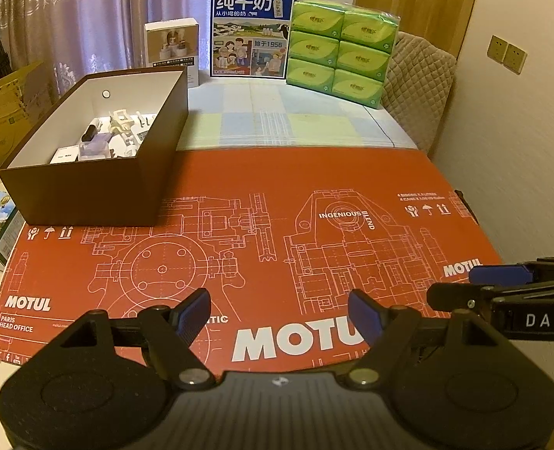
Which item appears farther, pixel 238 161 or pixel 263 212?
pixel 238 161

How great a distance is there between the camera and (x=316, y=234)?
398 millimetres

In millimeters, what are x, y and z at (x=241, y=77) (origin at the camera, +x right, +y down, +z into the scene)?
(-105, -429, 764)

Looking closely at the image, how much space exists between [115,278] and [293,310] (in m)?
0.222

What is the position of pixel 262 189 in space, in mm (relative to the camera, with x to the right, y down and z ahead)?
(-23, -55, 452)

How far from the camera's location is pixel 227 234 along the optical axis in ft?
1.263

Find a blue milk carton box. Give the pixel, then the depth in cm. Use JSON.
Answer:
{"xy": [251, 35], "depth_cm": 66.8}

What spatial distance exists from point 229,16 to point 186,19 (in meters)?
0.117

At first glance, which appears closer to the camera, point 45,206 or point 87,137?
point 45,206

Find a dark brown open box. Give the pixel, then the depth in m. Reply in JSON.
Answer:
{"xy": [93, 194], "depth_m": 0.319}

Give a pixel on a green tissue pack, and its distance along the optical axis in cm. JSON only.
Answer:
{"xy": [344, 47], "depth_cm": 61.2}

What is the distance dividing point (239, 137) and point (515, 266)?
1.653 feet

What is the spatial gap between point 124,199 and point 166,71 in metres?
0.343

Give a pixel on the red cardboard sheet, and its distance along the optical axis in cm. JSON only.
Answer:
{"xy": [326, 240], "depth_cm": 39.3}

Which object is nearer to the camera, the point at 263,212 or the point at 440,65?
the point at 263,212

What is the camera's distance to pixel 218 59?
717mm

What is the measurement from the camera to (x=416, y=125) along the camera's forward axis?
0.980 m

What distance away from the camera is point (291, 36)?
2.098 ft

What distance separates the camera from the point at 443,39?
0.790 m

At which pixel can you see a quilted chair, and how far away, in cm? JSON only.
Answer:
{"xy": [418, 78], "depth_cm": 84.9}

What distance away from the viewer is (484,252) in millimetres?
399

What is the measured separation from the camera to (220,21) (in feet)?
2.055

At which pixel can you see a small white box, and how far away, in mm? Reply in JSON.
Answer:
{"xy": [174, 46], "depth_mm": 586}
